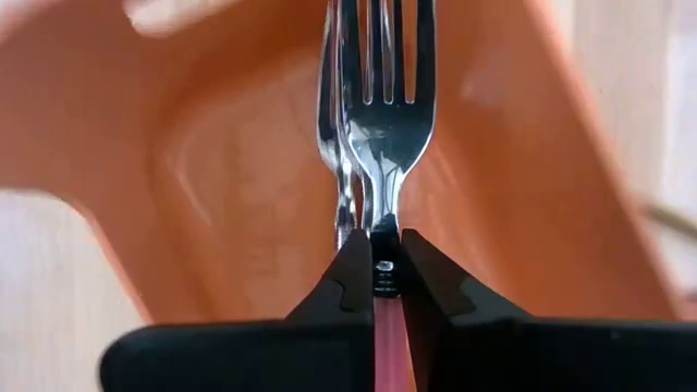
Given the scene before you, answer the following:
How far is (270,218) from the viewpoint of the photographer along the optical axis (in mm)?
164

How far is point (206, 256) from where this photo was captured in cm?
15.9

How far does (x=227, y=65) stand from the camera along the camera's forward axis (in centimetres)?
15.4

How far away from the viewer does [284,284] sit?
165mm

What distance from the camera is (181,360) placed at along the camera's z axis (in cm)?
3.6

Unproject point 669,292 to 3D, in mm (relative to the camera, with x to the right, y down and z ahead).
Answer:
(163, 49, 178)

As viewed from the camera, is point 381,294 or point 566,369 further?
point 381,294

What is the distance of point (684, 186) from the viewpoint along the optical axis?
0.594 ft

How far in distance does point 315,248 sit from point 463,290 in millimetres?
103

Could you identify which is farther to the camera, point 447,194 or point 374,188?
point 447,194

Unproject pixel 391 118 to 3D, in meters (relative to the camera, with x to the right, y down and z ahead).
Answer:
(0.013, -0.022, 0.103)

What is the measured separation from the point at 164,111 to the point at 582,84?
0.654ft

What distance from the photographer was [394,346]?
93 millimetres

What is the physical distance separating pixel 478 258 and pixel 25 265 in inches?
8.30

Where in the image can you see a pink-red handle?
(391, 346)

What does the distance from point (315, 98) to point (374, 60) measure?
6.4 cm

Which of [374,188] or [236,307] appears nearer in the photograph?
[374,188]

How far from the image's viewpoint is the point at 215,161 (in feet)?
0.531
